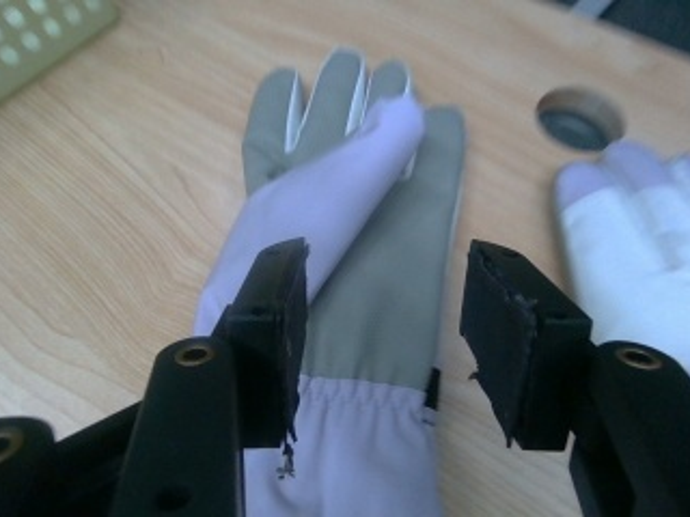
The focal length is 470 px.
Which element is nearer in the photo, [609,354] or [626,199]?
[609,354]

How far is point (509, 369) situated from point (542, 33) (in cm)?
29.9

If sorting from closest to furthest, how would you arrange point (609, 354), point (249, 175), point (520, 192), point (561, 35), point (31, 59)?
1. point (609, 354)
2. point (249, 175)
3. point (520, 192)
4. point (31, 59)
5. point (561, 35)

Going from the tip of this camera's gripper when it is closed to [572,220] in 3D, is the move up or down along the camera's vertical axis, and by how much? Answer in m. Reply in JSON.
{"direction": "up", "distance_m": 0.024}

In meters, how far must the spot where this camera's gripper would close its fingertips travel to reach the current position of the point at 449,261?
0.12

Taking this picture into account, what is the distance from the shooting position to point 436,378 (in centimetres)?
18.1

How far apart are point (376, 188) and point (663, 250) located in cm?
11.9

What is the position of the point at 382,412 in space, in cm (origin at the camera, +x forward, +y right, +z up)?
(16.9, 1.4, -5.5)

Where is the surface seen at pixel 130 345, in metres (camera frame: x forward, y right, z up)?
(0.211, -0.097, -0.040)

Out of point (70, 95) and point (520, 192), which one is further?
point (70, 95)

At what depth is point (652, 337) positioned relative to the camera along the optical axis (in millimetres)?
176

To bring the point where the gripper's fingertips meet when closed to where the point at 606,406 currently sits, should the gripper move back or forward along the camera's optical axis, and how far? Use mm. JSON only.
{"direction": "back", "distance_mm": 53}

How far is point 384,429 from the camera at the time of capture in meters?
0.17

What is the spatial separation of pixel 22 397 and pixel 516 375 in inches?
8.42

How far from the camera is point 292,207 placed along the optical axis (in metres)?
0.19

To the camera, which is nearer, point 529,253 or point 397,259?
point 397,259

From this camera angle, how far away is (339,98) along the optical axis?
0.25m

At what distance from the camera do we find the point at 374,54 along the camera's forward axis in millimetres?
295

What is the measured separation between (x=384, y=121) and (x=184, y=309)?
0.409ft

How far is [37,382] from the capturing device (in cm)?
20.3

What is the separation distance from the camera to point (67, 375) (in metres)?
0.20

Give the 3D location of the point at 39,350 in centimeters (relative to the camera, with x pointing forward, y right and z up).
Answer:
(21.0, -13.8, -4.2)

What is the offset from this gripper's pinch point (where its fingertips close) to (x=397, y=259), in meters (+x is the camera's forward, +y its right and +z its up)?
(0.087, 0.015, 0.006)

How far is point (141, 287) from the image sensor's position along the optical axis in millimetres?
223

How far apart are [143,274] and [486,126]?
7.95 inches

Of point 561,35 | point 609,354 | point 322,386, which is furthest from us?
point 561,35

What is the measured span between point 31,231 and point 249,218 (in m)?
0.12
